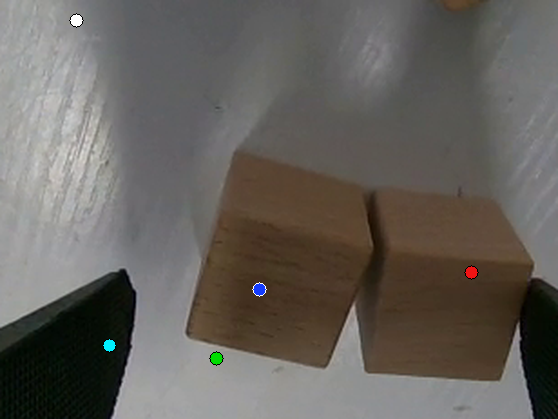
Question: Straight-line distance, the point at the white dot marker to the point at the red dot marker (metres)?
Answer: About 0.092 m

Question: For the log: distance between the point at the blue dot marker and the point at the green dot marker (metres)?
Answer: About 0.049 m

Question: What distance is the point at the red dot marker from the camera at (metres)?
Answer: About 0.134 m

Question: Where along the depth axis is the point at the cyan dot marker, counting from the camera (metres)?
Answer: About 0.141 m

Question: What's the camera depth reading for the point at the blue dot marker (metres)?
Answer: About 0.138 m

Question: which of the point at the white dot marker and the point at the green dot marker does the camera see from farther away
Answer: The point at the green dot marker

